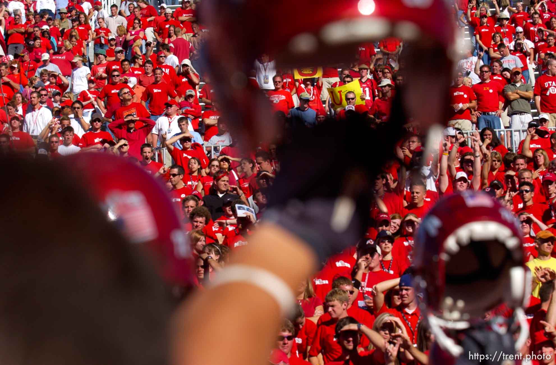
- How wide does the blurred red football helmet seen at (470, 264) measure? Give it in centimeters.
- Approx. 21.2 centimeters
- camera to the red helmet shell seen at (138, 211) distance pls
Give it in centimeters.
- Approx. 165.8 centimeters
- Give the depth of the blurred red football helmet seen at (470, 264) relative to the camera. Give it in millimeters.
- Approx. 2001 millimeters
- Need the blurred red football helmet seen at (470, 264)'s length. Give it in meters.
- Approx. 0.298 meters
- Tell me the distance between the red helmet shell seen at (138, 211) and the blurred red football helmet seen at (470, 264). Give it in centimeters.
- Approx. 66.6 centimeters
